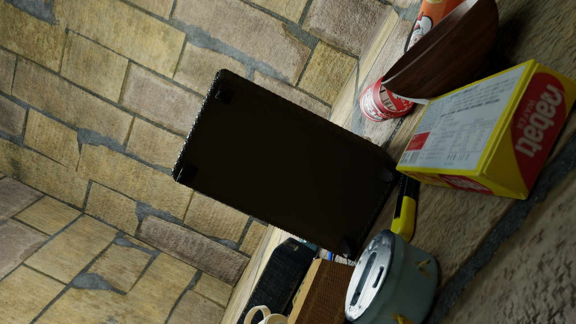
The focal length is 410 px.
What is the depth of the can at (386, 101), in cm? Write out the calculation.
Edge pixels: (367, 87), (402, 116)
Actual size ~ 8.2 cm
Apparent size = sqrt((402 - 367)**2 + (116 - 87)**2) = 45 px
Depth = focal length * actual size / apparent size = 410 * 8.2 / 45 = 74.7 cm
